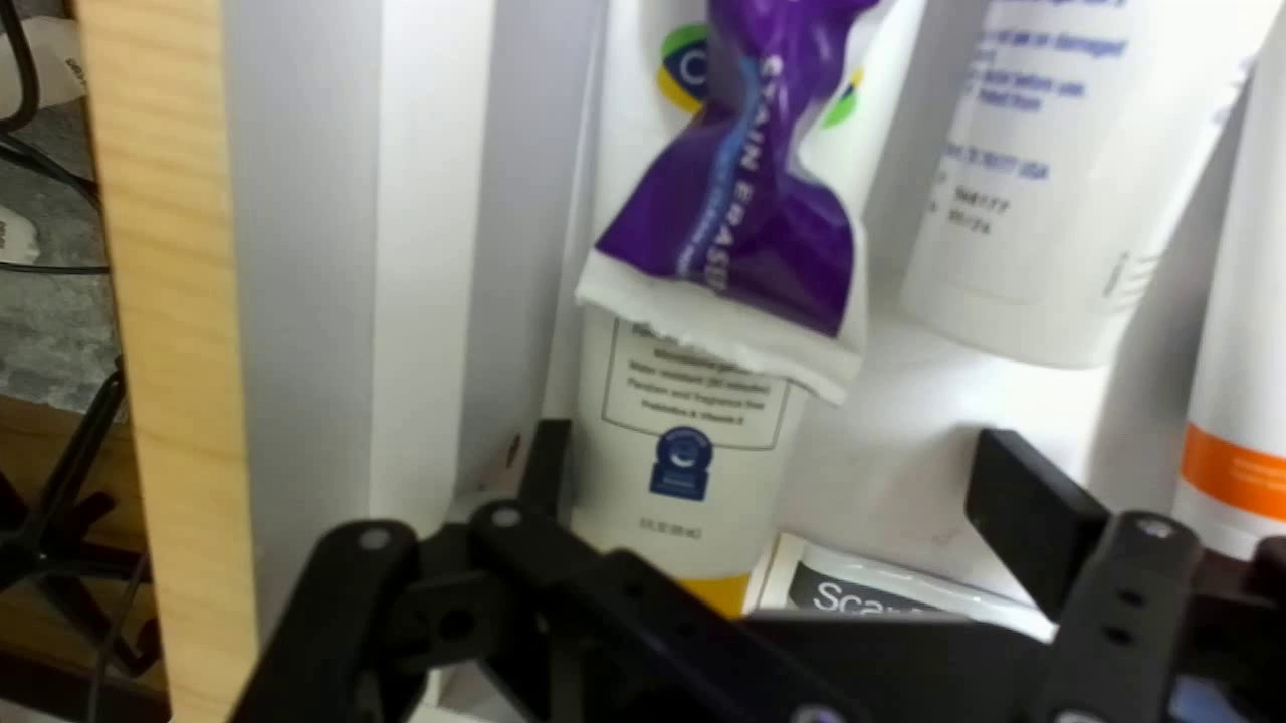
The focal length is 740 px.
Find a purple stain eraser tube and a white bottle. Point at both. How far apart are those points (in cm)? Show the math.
Purple stain eraser tube: at (754, 201), depth ≈ 12.1 cm
White bottle: at (1055, 191), depth ≈ 11.1 cm
Offset in the image plane ≈ 4.4 cm
Depth offset = 12.1 - 11.1 = 1.0 cm
Total distance = √(offset in the image plane² + depth offset²) = √(4.4² + 1.0²) = 4.5 cm
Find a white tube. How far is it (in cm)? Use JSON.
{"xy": [693, 452], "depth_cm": 15.0}
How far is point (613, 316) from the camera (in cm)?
14.3
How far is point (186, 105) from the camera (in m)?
0.081
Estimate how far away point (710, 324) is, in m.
0.132
